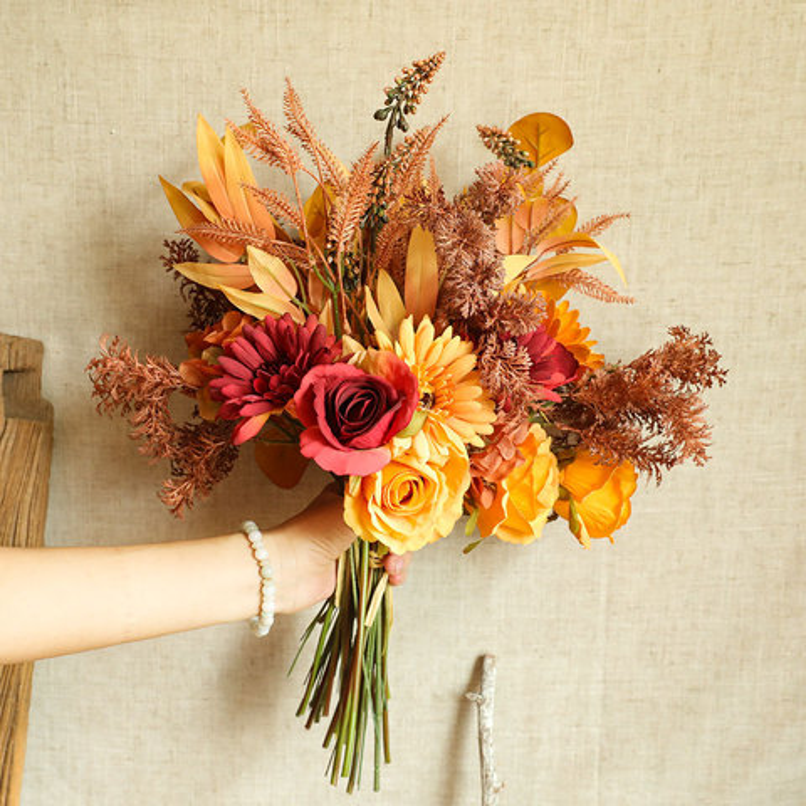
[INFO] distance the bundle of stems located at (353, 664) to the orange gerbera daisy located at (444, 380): 7.6 inches
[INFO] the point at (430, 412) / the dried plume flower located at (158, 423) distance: 6.0 inches
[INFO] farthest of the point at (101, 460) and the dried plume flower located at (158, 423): the point at (101, 460)
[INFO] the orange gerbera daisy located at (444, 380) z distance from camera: 18.8 inches
